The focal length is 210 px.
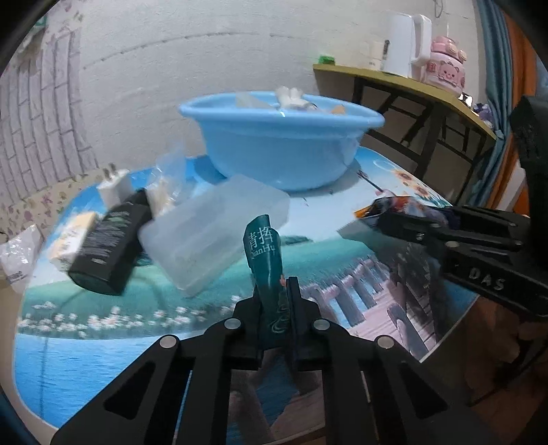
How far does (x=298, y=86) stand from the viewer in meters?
0.693

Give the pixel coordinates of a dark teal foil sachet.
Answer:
[265,251]

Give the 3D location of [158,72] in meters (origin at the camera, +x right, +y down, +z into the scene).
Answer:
(-0.381, -0.512, 0.461)

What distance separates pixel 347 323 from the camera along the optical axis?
11.6cm

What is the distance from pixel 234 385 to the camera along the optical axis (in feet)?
0.283

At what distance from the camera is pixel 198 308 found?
12.1 cm

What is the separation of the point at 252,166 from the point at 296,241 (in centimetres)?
8.2

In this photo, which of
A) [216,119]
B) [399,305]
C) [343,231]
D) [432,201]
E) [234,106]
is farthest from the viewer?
[234,106]

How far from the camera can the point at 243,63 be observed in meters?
0.561

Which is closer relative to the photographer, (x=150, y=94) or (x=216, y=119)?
(x=216, y=119)

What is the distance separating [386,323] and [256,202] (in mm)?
128

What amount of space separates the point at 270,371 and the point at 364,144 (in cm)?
118.0

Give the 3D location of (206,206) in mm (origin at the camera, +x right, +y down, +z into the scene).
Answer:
(-51, -17, 150)

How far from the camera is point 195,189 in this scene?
0.230m

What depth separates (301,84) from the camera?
69.0 centimetres

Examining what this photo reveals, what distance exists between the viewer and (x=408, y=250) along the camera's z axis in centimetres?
16.7

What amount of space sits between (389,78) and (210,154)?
1.732 ft

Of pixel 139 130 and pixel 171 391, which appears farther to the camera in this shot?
pixel 139 130
